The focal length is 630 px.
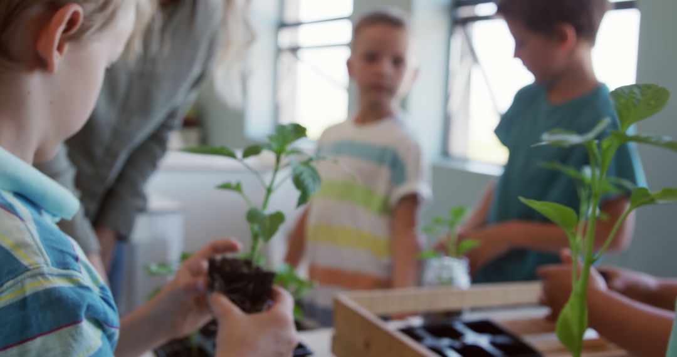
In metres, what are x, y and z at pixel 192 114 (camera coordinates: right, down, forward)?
(-1.61, -0.71, 7.02)

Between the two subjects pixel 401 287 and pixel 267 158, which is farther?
pixel 267 158

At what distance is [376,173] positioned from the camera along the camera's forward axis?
1.64 metres

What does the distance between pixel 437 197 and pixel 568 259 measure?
8.32 ft

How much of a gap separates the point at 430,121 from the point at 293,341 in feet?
10.3

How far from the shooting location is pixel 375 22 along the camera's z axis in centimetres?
169

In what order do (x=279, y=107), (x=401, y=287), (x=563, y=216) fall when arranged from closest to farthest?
(x=563, y=216), (x=401, y=287), (x=279, y=107)

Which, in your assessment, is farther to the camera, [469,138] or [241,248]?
[469,138]

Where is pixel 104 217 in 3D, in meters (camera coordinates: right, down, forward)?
(-0.53, 0.09, 1.43)

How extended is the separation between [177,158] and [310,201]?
5.52 feet

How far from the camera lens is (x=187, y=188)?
308cm

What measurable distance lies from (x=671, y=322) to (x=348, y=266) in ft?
3.31

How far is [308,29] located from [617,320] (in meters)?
4.80

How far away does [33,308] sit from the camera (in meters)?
0.49

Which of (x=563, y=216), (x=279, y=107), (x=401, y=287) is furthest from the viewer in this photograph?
(x=279, y=107)

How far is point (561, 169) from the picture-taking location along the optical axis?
111cm

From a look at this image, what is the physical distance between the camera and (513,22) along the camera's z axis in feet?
3.92

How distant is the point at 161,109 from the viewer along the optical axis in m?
1.43

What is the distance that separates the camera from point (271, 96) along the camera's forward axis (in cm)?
605

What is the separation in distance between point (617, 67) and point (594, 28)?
9 centimetres

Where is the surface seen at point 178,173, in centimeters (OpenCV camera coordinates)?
(-78, -2, 307)

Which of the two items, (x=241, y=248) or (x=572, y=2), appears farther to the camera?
(x=572, y=2)

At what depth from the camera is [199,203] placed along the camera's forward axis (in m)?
3.09
